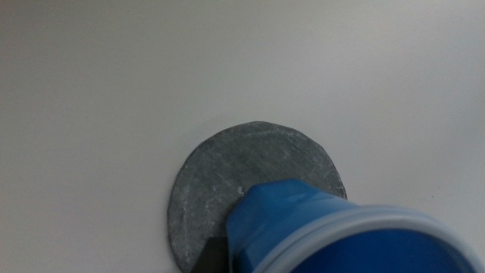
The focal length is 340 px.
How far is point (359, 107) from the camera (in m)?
0.183
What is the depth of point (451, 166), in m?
0.195
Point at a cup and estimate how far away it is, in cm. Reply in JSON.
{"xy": [333, 227], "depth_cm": 16.2}
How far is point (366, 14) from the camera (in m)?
0.193
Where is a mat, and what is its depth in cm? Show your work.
Location: (235, 174)
Edges: (167, 237), (316, 144)
Size in pixels = √((316 − 167)² + (237 − 144)²) = 176 px
Real size ≈ 8.8 cm
Distance = focal length × real size / size in pixels = 340 × 8.8 / 176 = 17.0 cm
